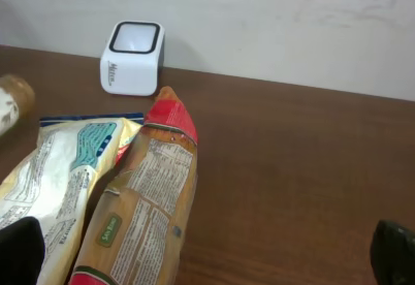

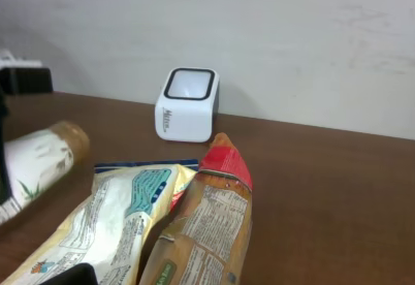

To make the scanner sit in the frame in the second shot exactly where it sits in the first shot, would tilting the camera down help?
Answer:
Yes.
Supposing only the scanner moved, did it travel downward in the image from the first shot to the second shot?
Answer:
Yes.
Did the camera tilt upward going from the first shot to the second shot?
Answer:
Yes.
